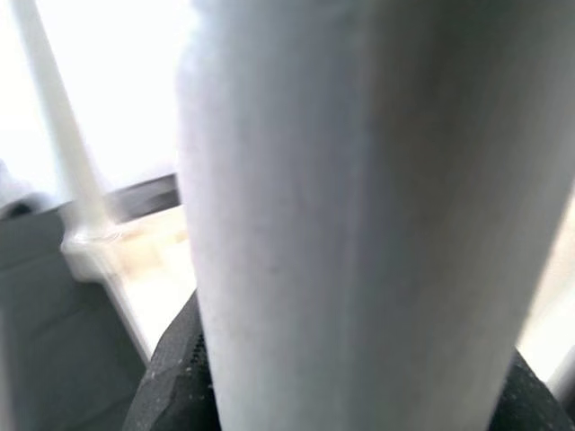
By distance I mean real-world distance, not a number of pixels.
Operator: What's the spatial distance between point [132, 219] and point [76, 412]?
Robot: 17.5 centimetres
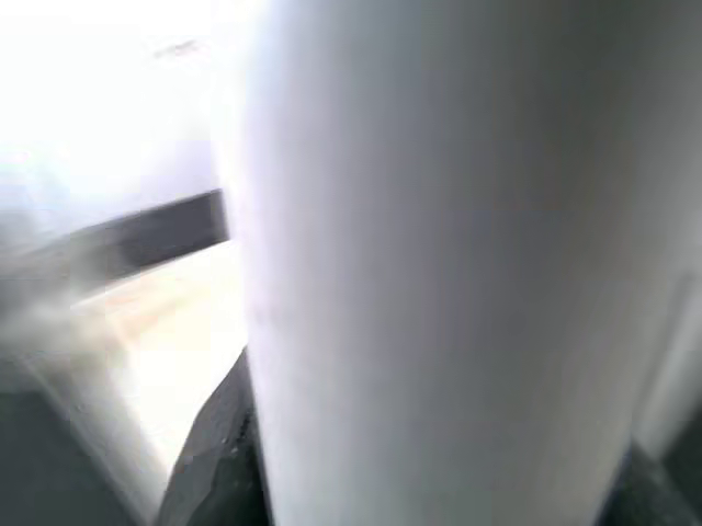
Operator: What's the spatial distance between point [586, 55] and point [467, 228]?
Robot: 2.0 centimetres
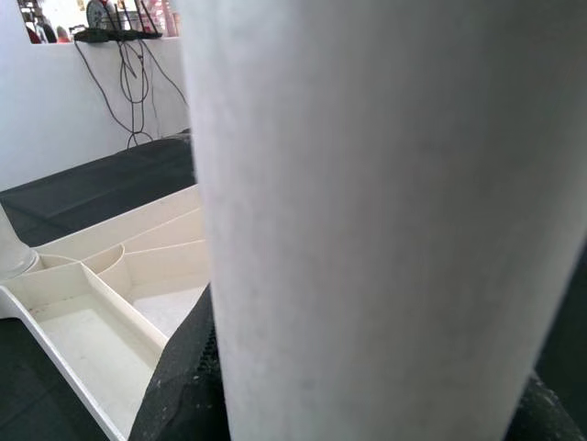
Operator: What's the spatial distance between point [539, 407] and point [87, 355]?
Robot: 27.9 centimetres
